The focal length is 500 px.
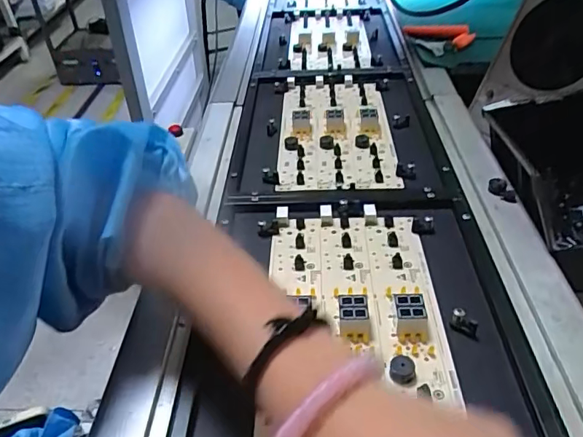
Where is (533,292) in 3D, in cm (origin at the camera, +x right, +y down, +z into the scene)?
(18.2, 5.6, 37.4)

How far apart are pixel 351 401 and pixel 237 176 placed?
0.350m

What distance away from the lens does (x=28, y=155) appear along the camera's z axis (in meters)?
0.258

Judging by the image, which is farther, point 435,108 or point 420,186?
point 435,108

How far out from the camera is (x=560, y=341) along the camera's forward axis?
0.338 m

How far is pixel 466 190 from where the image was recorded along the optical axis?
1.613 feet

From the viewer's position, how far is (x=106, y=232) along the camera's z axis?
28.7 centimetres

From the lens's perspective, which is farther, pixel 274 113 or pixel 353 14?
pixel 353 14

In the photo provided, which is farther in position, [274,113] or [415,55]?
[415,55]

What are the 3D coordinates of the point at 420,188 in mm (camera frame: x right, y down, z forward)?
(128, -30, 495)

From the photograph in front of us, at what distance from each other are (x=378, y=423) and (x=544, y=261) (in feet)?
0.882

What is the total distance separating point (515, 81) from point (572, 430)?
1.555 ft

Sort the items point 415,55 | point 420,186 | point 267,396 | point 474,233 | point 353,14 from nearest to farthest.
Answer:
point 267,396
point 474,233
point 420,186
point 415,55
point 353,14

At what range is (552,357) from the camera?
33.1 centimetres

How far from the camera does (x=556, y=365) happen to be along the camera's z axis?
0.326 meters

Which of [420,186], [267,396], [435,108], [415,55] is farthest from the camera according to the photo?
[415,55]

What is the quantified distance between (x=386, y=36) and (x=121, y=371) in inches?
29.10

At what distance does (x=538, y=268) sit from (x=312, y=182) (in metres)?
0.230

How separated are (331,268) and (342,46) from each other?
1.782 feet

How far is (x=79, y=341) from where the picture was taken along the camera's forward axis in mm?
1320

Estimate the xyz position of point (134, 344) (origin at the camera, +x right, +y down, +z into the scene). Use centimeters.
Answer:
(-10.7, 8.6, 33.9)

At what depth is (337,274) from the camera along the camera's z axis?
41.3cm

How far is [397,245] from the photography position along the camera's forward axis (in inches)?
17.28
